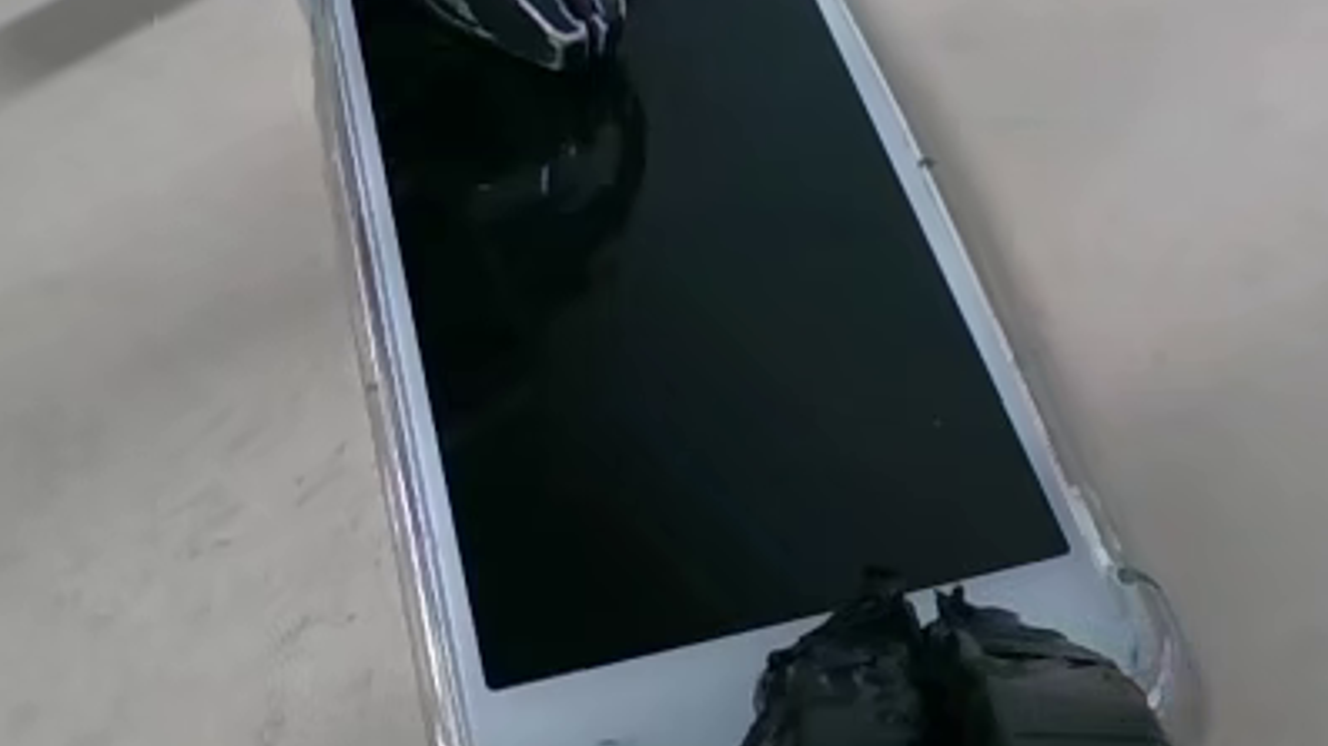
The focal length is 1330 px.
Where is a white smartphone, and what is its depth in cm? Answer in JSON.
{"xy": [714, 235], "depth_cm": 12.6}
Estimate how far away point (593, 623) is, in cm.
10.8
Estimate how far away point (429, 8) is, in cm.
13.9
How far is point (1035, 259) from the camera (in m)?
0.127
